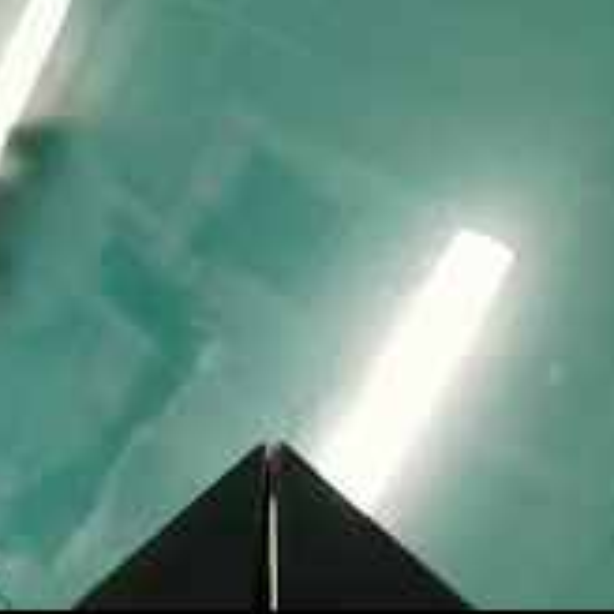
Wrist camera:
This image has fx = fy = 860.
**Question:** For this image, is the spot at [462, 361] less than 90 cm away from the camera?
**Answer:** Yes.

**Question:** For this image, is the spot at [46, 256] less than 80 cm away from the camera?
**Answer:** Yes.

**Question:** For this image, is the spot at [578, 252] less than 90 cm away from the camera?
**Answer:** Yes.

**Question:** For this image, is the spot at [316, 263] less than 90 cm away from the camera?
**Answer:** Yes.

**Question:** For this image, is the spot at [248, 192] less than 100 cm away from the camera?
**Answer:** Yes.

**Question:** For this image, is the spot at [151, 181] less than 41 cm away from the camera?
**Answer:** No.

